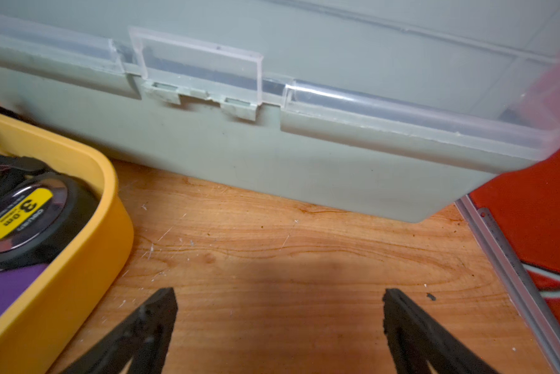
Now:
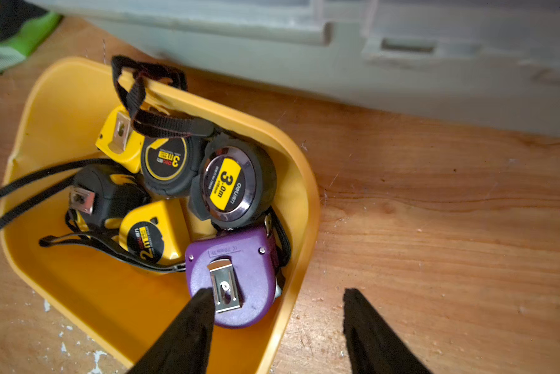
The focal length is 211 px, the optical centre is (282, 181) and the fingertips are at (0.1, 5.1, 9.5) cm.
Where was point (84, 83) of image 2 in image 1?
out of view
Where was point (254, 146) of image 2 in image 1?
[82, 186]
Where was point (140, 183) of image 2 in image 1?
out of view
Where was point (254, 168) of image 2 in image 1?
[69, 195]
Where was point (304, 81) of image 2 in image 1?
[145, 143]
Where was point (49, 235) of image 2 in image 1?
out of view
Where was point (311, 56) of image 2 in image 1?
[135, 109]
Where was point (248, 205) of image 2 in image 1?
[39, 232]
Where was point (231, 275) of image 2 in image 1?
out of view
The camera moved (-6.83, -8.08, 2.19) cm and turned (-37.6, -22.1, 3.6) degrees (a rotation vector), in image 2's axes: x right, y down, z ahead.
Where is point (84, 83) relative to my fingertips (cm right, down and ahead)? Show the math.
In image 1: out of view, so can't triangulate
Depth by eye ≈ 17.4 cm
Right of the camera ≈ -16.4 cm
Down from the camera ≈ -7.6 cm
Offset = (right, down, depth) − fingertips = (-16.4, -7.6, 17.4) − (0.1, 5.1, 9.5) = (-16.5, -12.7, 7.9) cm
Would the fingertips close on that exact spot? no
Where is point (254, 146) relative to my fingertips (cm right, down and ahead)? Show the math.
In image 1: (82, 186)
Lens distortion: small
Corrected for the turn = (82, 186) rotated by (37.6, 22.1, -3.6) degrees = (176, 55)
Shift in y = 55 − 146 = -91 px
Pixels from centre = 55 − 181 = -126 px
Depth = (focal length × move down − pixels from centre × move ahead) / shift = (211 × (-8.08) − (-126) × 2.19) / (-91) = (-1704.88 − (-275.94)) / (-91) = -1428.94 / (-91) = 15.7 cm
Right of the camera ≈ -2.1 cm
Down from the camera ≈ -2.4 cm
Offset = (right, down, depth) − fingertips = (-2.1, -2.4, 15.7) − (0.1, 5.1, 9.5) = (-2.2, -7.5, 6.2) cm
Would the fingertips close on that exact spot? no
